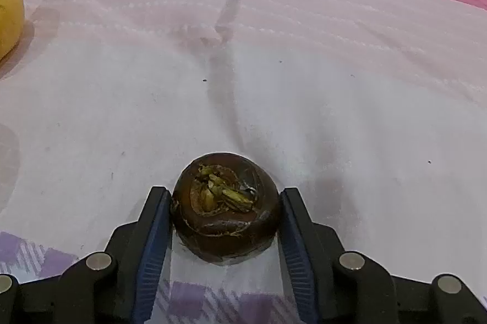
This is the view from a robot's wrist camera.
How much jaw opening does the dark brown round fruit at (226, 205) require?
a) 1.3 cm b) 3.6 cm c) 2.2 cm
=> b)
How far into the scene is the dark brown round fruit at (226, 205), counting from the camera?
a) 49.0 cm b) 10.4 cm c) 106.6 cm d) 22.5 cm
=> b)
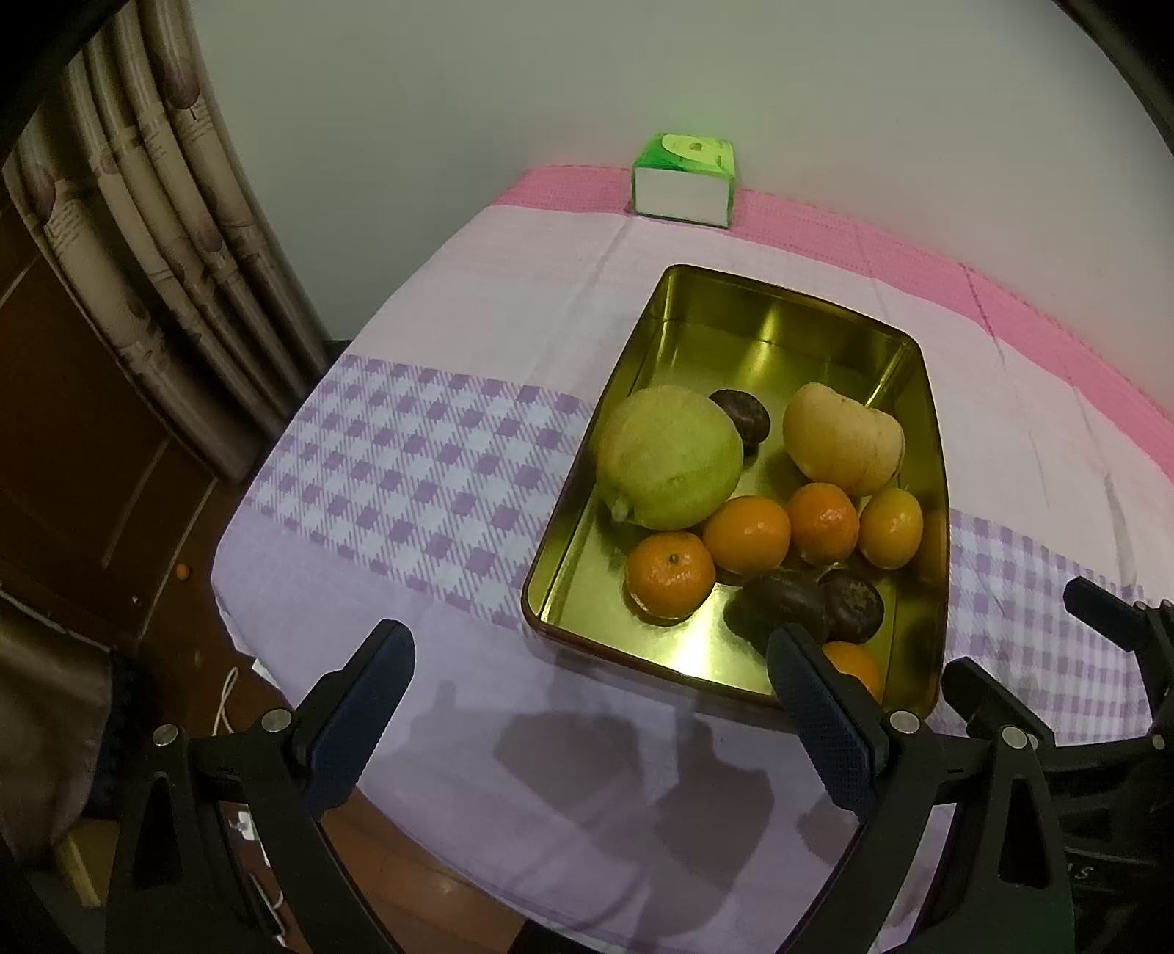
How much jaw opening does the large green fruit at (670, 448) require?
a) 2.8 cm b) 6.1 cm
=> b)
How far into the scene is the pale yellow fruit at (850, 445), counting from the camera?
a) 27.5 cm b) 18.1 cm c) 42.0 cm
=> b)
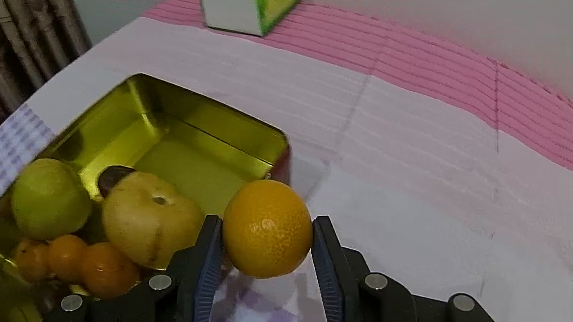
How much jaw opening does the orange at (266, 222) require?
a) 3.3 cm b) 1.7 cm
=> a)
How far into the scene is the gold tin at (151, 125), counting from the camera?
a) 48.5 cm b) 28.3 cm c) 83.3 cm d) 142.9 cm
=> b)
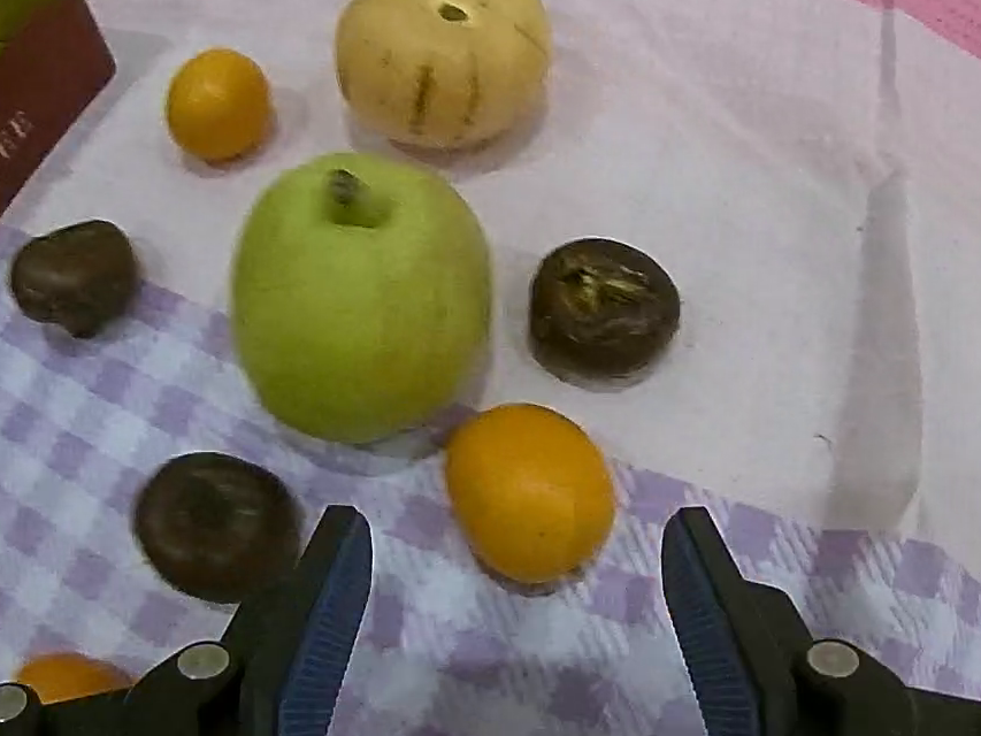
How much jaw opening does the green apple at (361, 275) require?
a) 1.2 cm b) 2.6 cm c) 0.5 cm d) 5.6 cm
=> d)
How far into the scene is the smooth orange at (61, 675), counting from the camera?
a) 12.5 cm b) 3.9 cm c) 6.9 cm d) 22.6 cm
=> a)
